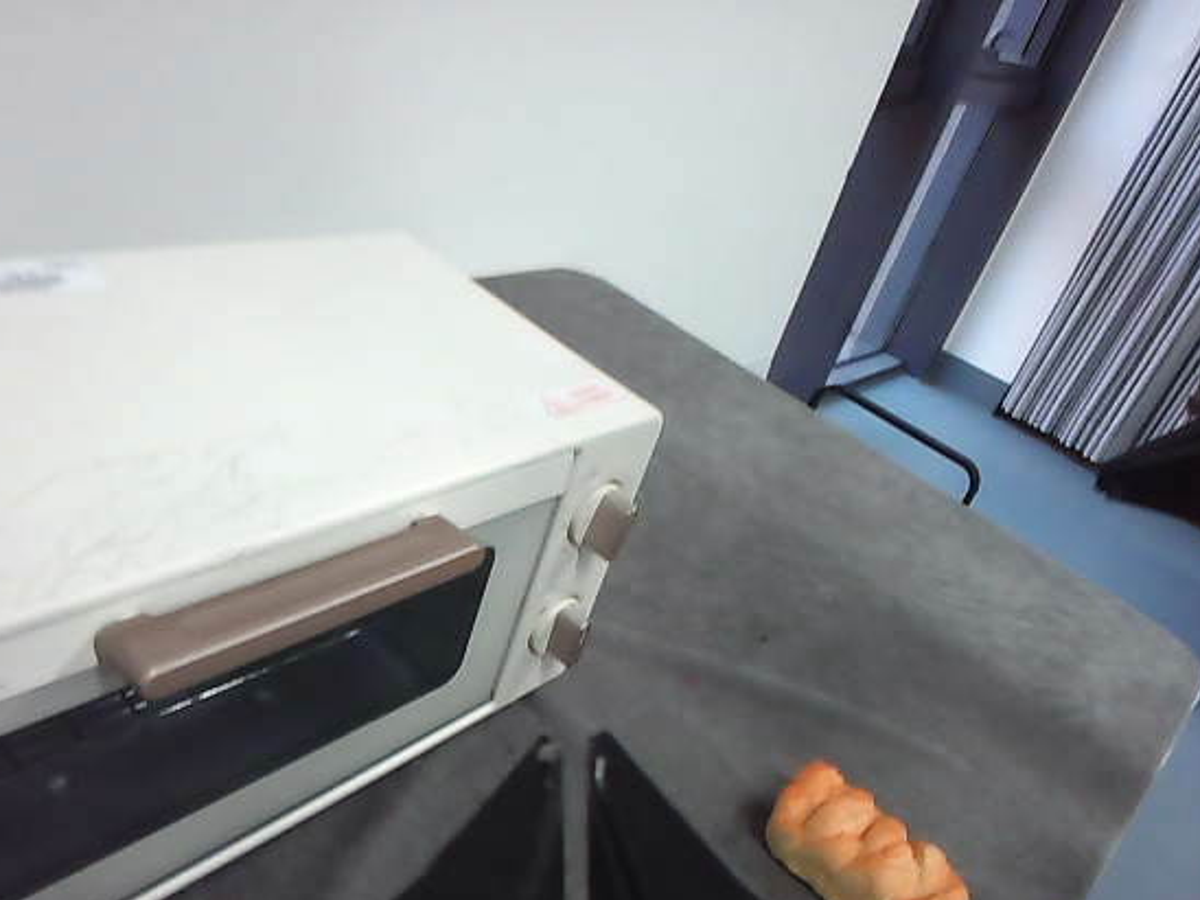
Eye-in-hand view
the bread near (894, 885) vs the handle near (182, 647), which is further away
The bread.
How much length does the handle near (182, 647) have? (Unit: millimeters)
About 133 mm.
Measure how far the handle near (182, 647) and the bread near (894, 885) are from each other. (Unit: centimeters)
About 37.7 cm.
